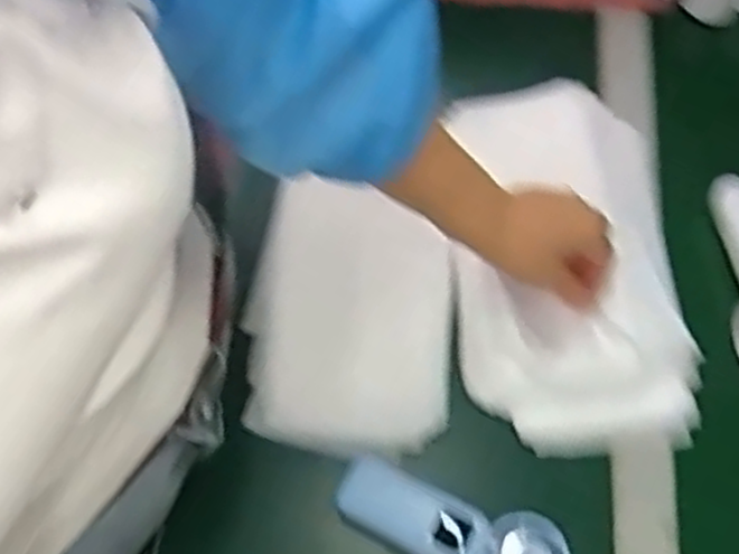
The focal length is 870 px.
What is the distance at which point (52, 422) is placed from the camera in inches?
12.56

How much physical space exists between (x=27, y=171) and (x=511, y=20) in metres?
0.56

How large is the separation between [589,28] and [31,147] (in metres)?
0.58

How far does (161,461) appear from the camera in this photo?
468 millimetres

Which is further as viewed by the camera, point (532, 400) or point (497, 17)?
point (497, 17)

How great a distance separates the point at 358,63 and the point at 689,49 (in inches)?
19.17

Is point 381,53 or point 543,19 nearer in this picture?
point 381,53

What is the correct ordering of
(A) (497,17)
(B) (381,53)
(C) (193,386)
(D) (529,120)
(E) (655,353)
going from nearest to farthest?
(B) (381,53)
(C) (193,386)
(E) (655,353)
(D) (529,120)
(A) (497,17)

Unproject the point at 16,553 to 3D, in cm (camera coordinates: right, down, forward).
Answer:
(-14.2, 11.2, 39.1)

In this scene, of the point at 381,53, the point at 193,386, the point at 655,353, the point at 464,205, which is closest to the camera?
the point at 381,53

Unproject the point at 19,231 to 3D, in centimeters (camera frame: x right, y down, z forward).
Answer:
(-9.7, -1.4, 26.0)

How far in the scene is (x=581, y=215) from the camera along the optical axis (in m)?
0.59

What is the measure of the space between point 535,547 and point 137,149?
357 mm

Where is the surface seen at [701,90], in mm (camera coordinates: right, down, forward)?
(316, -176, 783)

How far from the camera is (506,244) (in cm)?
53.4

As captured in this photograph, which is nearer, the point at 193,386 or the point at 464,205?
the point at 193,386

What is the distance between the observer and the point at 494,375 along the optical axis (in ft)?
2.00

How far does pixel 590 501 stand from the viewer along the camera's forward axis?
584mm

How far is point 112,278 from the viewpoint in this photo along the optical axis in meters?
0.30

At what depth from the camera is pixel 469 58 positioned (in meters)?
0.72

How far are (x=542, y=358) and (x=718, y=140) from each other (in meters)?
0.33

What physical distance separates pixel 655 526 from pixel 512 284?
7.48 inches

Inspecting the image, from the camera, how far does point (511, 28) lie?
2.410 feet
